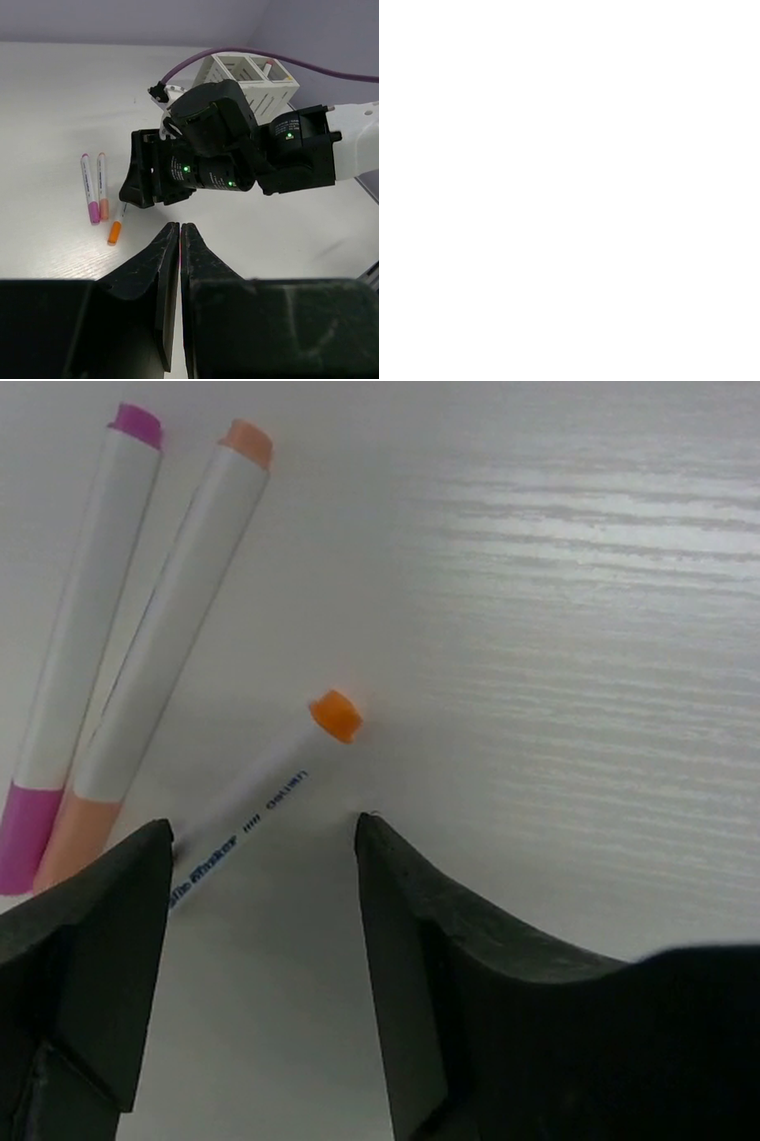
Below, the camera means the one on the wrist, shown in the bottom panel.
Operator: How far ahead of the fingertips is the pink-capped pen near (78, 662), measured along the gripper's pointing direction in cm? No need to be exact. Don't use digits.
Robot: three centimetres
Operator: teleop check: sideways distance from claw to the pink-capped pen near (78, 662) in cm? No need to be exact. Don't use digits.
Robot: left four centimetres
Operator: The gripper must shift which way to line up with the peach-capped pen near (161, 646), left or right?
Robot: left
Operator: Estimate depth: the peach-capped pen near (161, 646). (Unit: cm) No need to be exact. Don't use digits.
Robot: fifteen centimetres
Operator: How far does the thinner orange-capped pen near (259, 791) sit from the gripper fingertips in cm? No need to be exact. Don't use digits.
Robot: one centimetre
